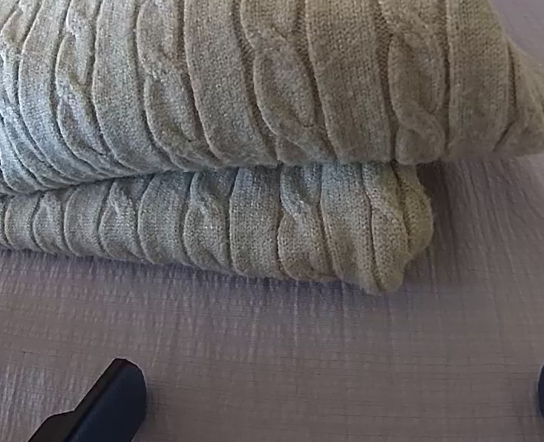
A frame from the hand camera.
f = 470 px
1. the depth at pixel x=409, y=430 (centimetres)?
9.8 centimetres
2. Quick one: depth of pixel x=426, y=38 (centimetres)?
8.3 centimetres
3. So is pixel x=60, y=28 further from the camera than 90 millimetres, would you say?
yes
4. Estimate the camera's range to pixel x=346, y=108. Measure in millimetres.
93 millimetres
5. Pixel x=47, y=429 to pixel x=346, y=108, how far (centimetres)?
8.8 centimetres
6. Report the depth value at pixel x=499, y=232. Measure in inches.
5.1 inches
